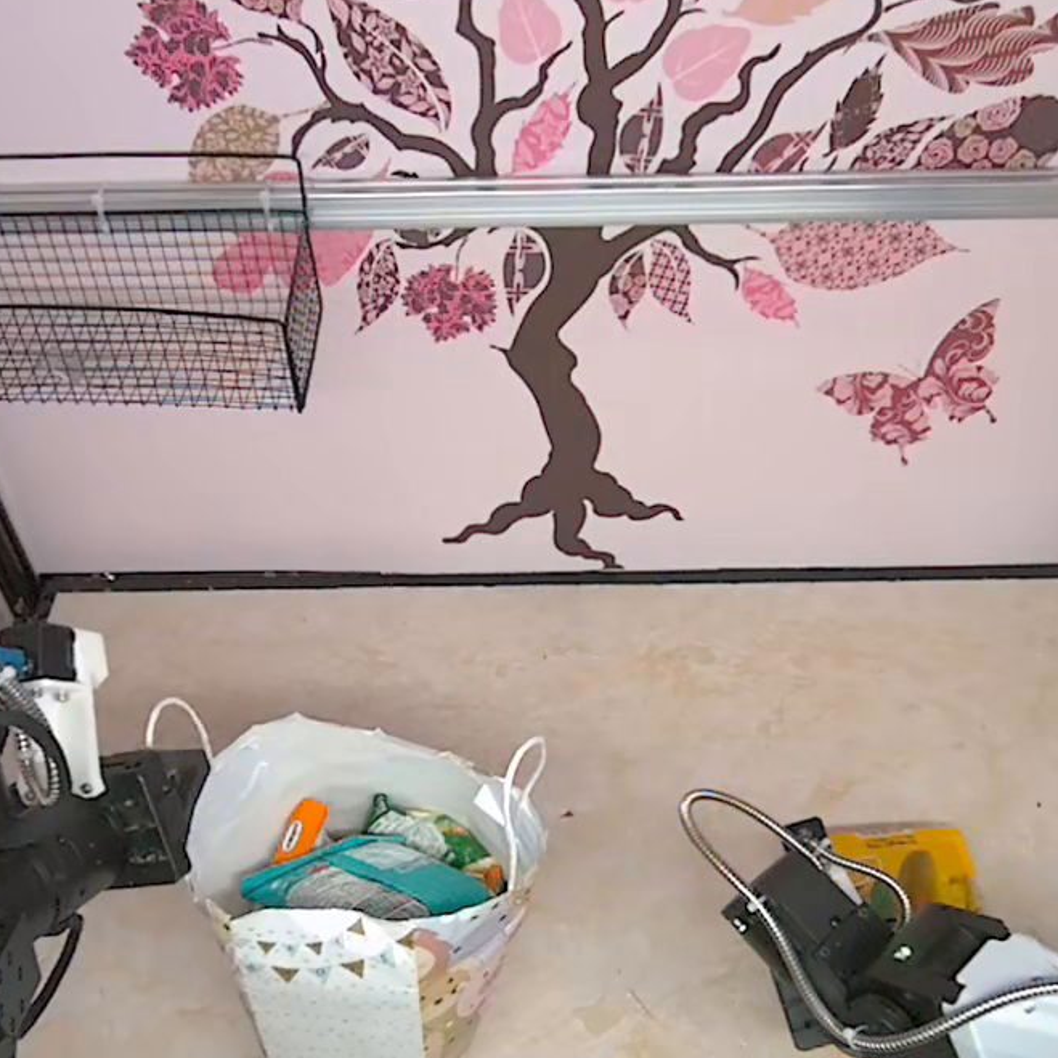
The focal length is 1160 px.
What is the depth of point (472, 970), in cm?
75.0
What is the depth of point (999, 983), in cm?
58.3
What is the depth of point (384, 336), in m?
1.06
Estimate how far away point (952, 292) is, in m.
1.05
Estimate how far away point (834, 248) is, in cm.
101.6
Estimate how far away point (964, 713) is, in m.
1.13
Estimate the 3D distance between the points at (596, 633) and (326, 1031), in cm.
55.3
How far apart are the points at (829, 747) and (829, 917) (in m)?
0.44
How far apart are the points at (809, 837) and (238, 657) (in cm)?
63.0
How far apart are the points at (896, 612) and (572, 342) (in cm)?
44.3
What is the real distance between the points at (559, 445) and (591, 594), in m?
0.16
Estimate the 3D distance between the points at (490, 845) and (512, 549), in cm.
46.6
